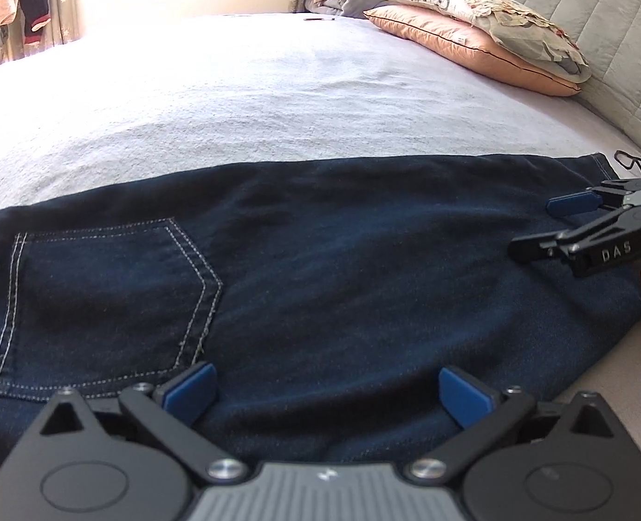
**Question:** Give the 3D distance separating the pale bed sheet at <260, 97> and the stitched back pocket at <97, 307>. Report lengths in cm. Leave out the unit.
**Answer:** 32.9

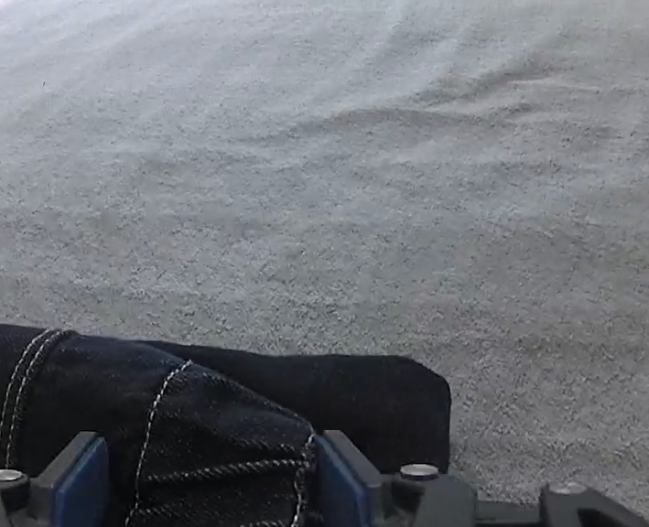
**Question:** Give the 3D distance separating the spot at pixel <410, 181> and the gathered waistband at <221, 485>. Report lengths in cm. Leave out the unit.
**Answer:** 24.1

